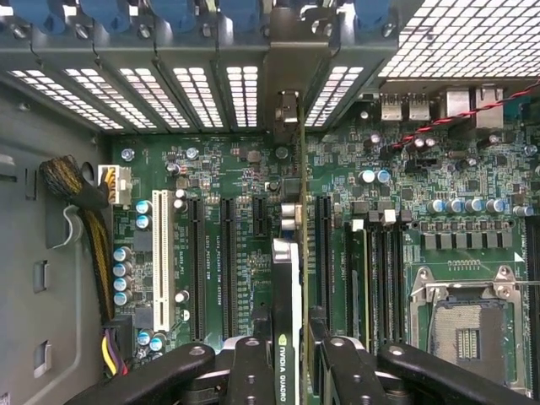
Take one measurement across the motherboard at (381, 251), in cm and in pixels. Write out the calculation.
Actual size ≈ 27.7 cm
Edge pixels: (114, 241), (529, 257)
Size in the image = sqrt((529 - 114)^2 + (257 - 241)^2) = 415 px
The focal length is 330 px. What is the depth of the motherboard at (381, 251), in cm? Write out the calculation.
Depth = focal length * actual size / size in the image = 330 * 27.7 / 415 = 22.0 cm
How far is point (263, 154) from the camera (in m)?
0.22
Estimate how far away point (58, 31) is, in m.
0.11
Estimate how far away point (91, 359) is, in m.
0.20
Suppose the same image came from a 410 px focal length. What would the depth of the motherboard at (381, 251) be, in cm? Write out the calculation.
Depth = focal length * actual size / size in the image = 410 * 27.7 / 415 = 27.4 cm
